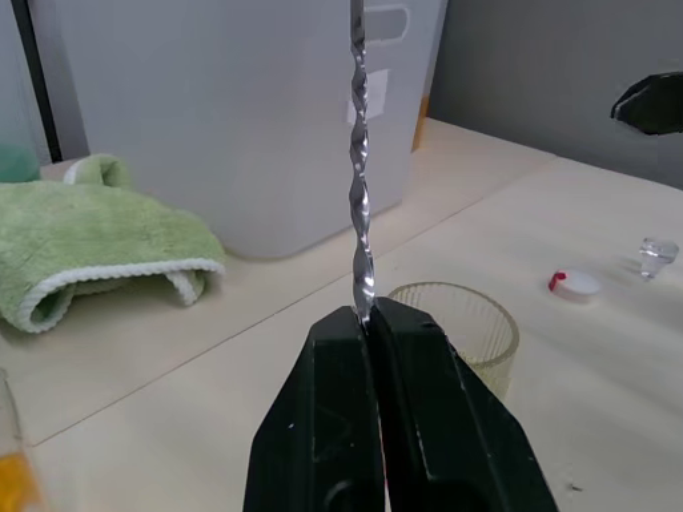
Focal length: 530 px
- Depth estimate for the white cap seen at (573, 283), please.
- I'd estimate 44.8 centimeters.
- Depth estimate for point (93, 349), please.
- I'd estimate 35.5 centimeters.
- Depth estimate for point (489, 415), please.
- I'd estimate 6.5 centimeters.
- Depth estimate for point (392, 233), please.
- I'd estimate 52.9 centimeters.
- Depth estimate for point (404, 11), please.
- I'd estimate 45.1 centimeters.
